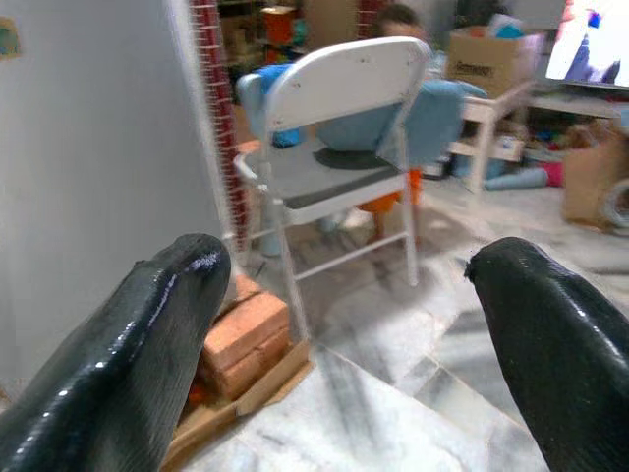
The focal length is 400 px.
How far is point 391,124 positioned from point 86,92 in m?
0.743

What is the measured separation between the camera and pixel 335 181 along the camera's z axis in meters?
1.047

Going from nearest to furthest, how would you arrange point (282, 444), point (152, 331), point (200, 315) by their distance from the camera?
point (152, 331)
point (200, 315)
point (282, 444)

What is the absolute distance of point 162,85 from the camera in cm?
65.3

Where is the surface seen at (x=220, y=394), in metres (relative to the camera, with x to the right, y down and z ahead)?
(-0.225, 0.393, 0.952)

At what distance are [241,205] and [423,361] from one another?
0.759 meters

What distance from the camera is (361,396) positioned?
96.1cm

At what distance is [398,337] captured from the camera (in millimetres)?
1106

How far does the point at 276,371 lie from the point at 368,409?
0.234 m

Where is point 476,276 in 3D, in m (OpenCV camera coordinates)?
(0.041, 0.012, 0.101)

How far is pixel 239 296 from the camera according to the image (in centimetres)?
99.0

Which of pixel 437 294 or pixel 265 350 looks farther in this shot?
pixel 437 294

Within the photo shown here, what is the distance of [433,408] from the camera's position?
92.6 centimetres

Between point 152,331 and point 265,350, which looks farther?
point 265,350

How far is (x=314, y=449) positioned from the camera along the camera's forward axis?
0.863 metres

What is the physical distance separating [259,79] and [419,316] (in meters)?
0.819

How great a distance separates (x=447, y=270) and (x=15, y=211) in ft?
3.857

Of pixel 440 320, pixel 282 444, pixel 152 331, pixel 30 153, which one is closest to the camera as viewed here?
pixel 152 331

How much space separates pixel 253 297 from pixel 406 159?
57.4cm

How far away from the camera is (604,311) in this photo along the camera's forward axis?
6.6 centimetres

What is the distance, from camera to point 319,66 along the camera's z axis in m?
0.775

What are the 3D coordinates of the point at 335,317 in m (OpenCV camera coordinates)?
(0.062, 0.255, 1.182)
